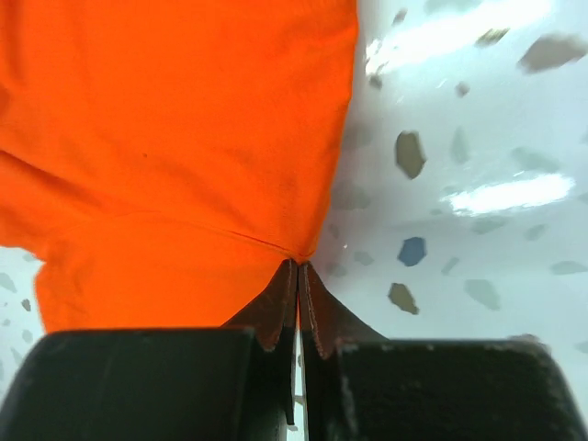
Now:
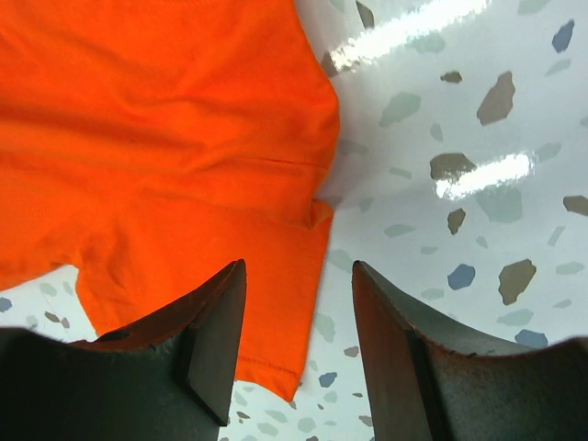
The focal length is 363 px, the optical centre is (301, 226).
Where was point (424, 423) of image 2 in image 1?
on the gripper
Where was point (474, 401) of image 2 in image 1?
on the gripper
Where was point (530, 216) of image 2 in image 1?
out of view
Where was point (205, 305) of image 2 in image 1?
on the gripper
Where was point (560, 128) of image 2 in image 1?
out of view
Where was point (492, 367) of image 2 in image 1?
on the gripper
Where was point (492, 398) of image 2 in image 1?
on the gripper
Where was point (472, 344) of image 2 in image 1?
on the gripper
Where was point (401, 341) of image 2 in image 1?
on the gripper
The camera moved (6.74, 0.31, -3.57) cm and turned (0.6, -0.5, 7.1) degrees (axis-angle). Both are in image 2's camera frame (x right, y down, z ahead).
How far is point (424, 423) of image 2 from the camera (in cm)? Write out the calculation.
Same point in image 1: it moves with the camera, so can't triangulate
Depth by eye ≈ 6.7 cm
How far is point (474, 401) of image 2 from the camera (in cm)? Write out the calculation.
Same point in image 1: it moves with the camera, so can't triangulate
Depth by eye ≈ 5.2 cm
